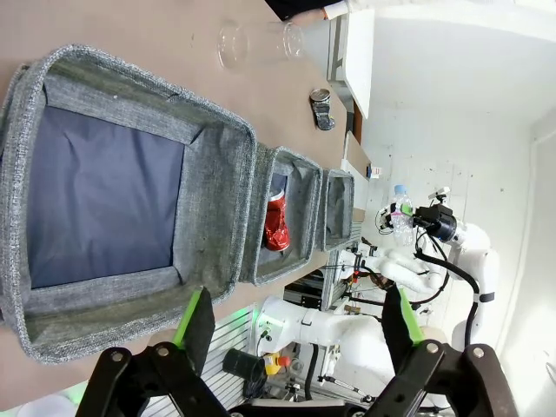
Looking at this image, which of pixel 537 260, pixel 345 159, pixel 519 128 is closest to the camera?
pixel 345 159

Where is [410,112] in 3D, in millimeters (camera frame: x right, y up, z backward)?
(1613, 1256, -3557)

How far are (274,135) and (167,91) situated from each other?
39.4cm

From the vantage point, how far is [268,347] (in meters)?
1.005

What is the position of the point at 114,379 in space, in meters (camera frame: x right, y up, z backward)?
(-0.052, -0.051, -0.078)

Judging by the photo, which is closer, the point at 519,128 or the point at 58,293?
the point at 58,293

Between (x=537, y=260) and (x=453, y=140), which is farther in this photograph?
(x=453, y=140)

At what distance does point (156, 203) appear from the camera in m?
0.358

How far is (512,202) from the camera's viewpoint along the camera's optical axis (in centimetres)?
297.3

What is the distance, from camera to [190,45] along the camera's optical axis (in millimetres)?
365

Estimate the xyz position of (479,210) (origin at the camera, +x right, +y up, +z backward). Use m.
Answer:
(2.303, 0.032, -3.160)

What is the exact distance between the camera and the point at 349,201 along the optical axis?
3.363ft

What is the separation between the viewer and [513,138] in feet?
9.748

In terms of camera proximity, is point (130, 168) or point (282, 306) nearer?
point (130, 168)

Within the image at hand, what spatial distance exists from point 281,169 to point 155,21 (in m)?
0.412

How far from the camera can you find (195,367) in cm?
10.5

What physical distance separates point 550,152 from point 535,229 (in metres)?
0.876

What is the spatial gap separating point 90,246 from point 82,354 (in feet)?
0.398

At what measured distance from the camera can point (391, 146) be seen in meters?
3.662

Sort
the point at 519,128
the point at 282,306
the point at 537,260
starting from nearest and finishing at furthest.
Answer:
the point at 282,306 < the point at 537,260 < the point at 519,128

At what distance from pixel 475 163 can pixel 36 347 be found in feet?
13.031

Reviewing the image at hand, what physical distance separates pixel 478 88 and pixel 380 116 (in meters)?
1.325

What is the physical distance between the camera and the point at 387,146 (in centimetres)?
368.9
